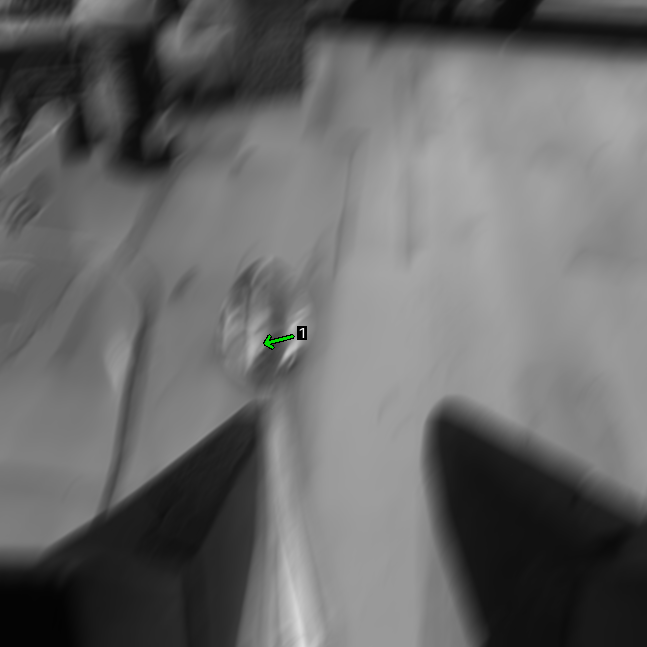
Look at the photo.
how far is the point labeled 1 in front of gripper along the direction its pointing 15.3 cm
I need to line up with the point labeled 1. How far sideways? 2.4 cm left
